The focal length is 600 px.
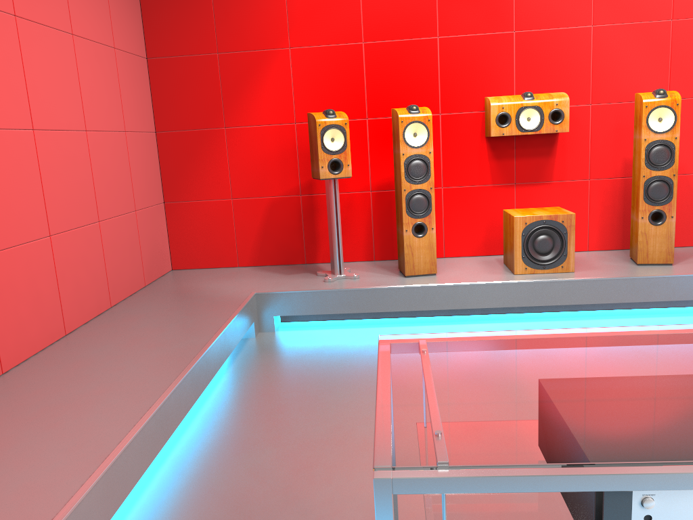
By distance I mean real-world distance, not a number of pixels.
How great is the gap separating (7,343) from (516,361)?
224 centimetres

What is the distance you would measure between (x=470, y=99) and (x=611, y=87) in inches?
36.4

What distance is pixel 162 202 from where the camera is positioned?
432 cm

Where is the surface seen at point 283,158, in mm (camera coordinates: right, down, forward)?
(-446, -717, 4225)

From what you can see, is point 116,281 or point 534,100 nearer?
point 116,281

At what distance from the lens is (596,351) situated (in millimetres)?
1162

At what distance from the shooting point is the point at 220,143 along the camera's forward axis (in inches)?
167

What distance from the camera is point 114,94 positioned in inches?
143

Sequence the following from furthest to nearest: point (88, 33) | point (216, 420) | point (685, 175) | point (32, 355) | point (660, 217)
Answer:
point (685, 175)
point (660, 217)
point (88, 33)
point (32, 355)
point (216, 420)

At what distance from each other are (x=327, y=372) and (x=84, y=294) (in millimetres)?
1361

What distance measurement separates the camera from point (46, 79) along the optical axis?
2.91 metres

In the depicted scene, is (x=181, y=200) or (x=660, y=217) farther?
(x=181, y=200)

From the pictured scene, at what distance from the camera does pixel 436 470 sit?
0.81m

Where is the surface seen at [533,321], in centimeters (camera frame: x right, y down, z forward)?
(110, 37, 354)

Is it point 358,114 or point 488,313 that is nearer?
point 488,313

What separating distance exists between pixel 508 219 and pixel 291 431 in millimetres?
2073

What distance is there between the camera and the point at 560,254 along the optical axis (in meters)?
3.61

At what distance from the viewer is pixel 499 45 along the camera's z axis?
3979mm

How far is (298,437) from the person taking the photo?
2.33 m

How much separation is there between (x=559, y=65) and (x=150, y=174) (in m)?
2.85

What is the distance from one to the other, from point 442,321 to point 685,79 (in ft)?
7.49

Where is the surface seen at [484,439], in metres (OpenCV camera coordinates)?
(0.20, 0.26, 0.86)

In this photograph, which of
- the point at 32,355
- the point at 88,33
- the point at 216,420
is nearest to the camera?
the point at 216,420
